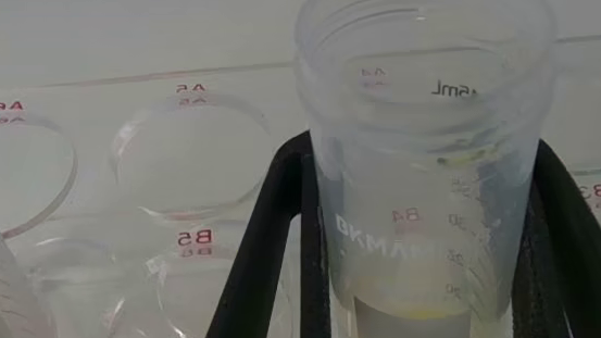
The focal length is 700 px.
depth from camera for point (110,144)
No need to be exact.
25 centimeters
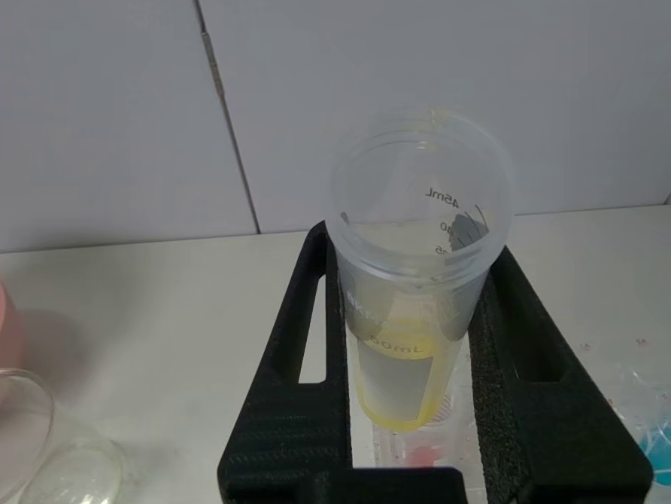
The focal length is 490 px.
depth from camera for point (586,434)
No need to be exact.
7 centimeters
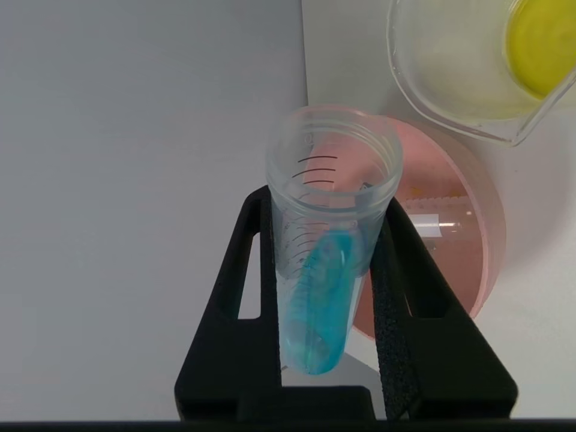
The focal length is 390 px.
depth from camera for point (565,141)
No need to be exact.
21 centimeters
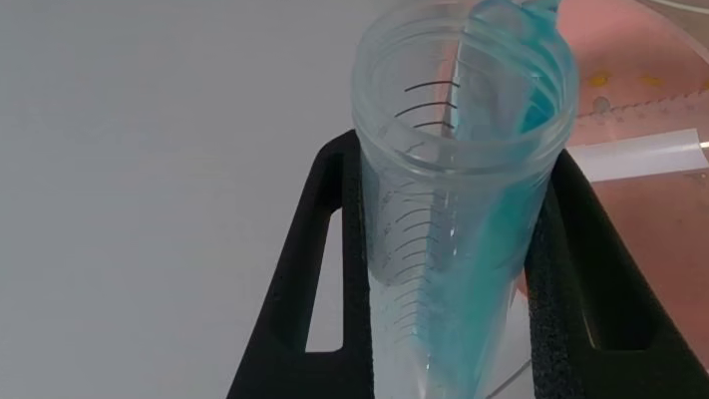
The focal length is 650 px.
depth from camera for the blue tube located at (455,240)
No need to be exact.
11 centimeters
